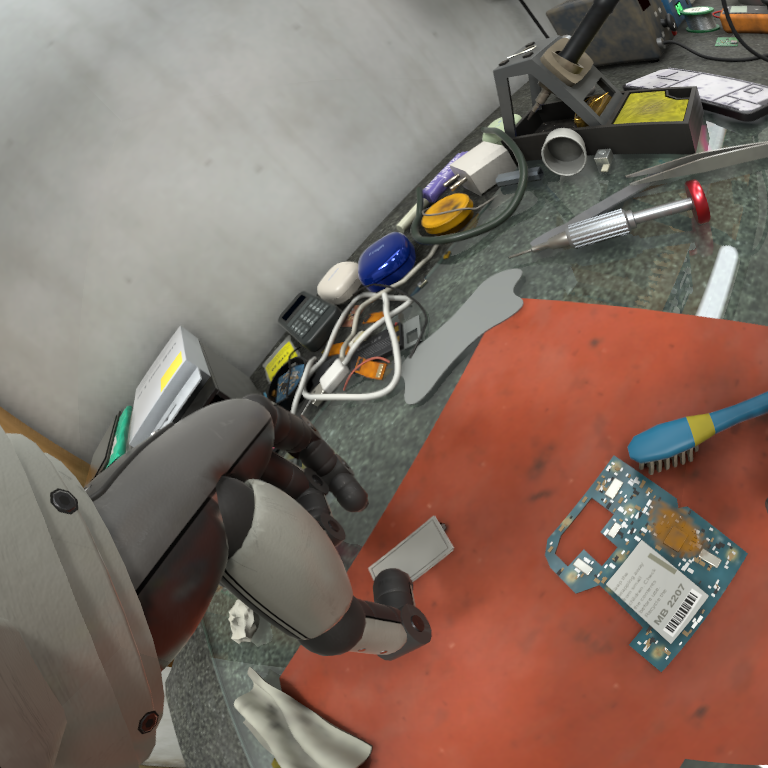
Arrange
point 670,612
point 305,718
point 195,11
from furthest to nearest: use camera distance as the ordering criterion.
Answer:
point 195,11, point 305,718, point 670,612

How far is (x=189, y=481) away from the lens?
0.063 metres

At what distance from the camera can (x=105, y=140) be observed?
0.229 meters

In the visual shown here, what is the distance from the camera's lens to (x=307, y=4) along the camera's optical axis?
0.259 metres

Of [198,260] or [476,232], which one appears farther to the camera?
[198,260]

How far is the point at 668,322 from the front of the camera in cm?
13.0

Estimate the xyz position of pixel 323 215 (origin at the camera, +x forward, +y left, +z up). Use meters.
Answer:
(0.363, 0.061, 0.169)

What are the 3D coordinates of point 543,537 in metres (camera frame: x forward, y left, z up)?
(0.122, -0.056, -0.054)

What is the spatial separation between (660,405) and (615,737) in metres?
0.114

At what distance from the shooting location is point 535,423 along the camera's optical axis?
14.9 centimetres

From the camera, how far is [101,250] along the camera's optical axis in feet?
0.869

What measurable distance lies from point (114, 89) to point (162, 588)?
0.391m

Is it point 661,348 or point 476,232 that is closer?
point 661,348

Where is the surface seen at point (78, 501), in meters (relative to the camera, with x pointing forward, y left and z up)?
(0.040, 0.041, -0.016)

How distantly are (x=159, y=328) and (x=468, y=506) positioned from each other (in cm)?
31.2

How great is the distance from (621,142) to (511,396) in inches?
8.03

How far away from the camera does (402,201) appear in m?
0.387

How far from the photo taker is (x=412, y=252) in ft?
0.927

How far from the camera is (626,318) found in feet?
0.476

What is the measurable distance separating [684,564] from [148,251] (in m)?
0.403

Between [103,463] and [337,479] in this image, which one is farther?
[103,463]

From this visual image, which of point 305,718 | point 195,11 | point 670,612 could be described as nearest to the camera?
point 670,612

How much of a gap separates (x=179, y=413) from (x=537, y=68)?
1.123 ft
